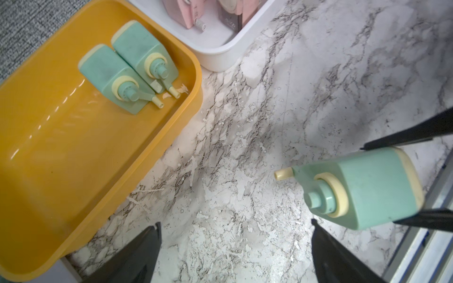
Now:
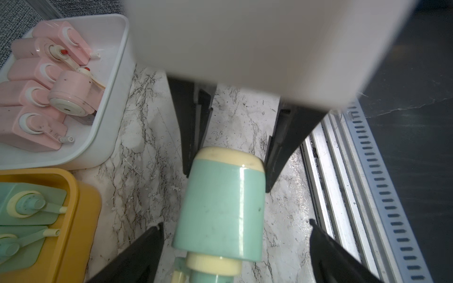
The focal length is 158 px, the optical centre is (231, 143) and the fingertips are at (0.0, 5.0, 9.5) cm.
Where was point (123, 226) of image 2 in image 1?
[204, 140]
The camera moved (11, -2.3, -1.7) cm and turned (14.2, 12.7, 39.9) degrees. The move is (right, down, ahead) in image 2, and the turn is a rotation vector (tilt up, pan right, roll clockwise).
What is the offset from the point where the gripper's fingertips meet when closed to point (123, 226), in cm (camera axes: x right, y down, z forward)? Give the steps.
In image 1: (204, 140)
Lens distortion: small
Without the rotation = (204, 140) rotated by (-14.2, -12.7, -39.9) degrees = (186, 211)
Shift in x = 186 - 123 = 63 px
Pixels from centre = 186 - 231 = -45 px
Depth = (focal length × move right - pixels from centre × move ahead) / shift = (158 × 11 - (-45) × (-1.7)) / 63 = (1738 - 76.5) / 63 = 1661.5 / 63 = 26.4 cm
Right of the camera ≈ -18.2 cm
Down from the camera ≈ 12.8 cm
Offset = (right, down, depth) - fingertips = (-18.2, 12.8, 26.4) - (0.0, 5.0, 9.5) = (-18.2, 7.8, 16.9) cm
Between the fingers? no
